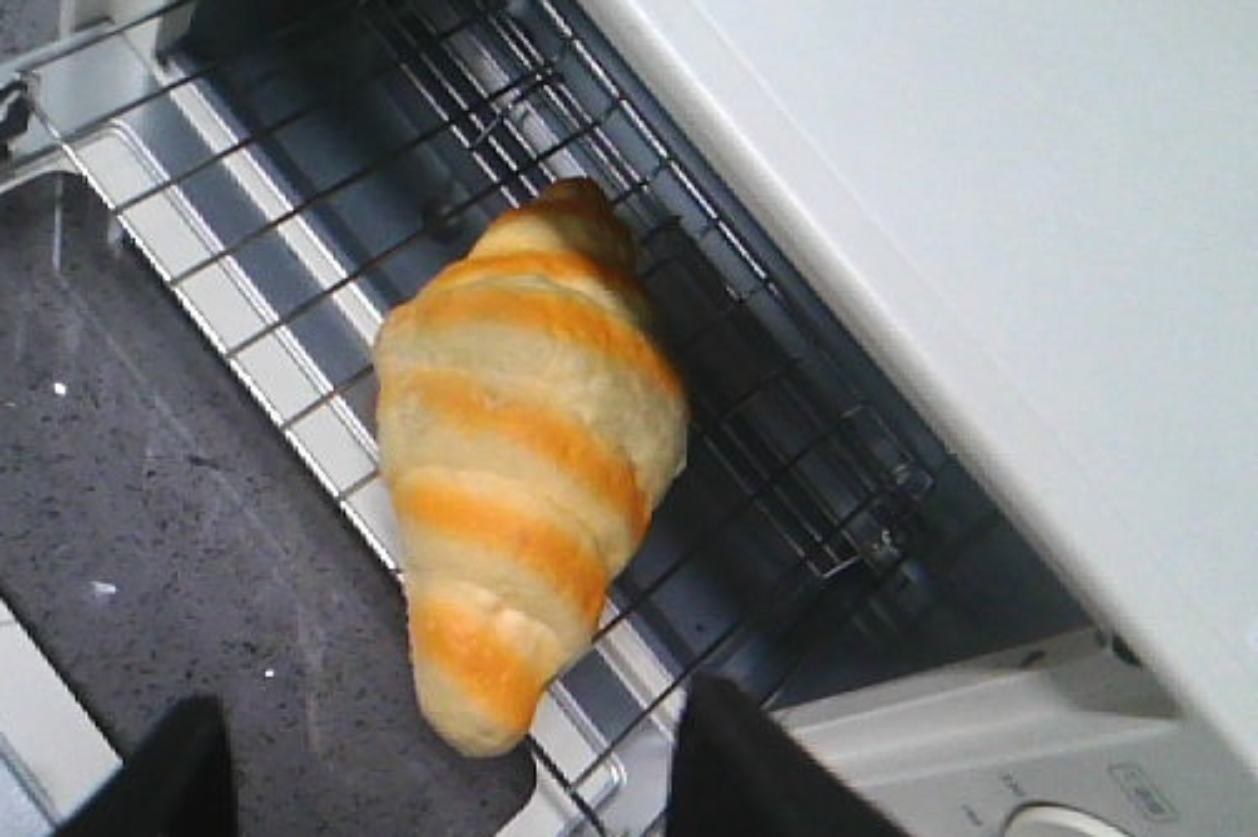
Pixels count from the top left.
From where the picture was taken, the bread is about 11.2in away.
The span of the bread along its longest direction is 4.5in.
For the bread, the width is 2.9in.
